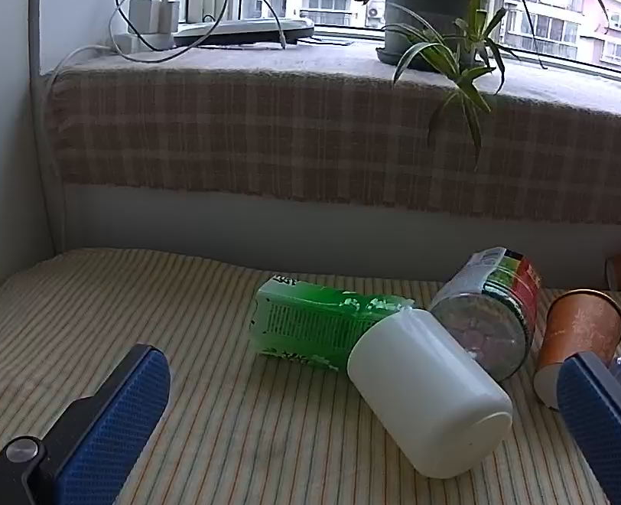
camera to point (513,321) distance pls
=> The range from the camera to point (513,321) is 30.3cm.
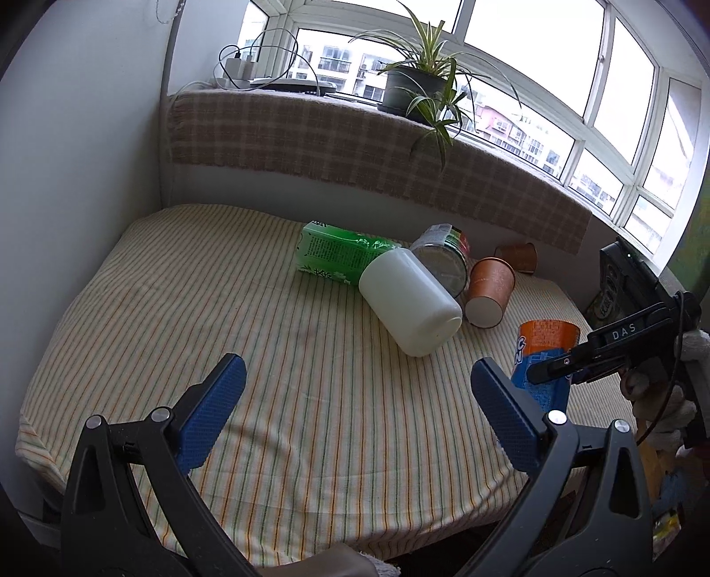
camera to point (148,239) distance pls
=> The range from the camera to point (148,239) is 29.9cm.
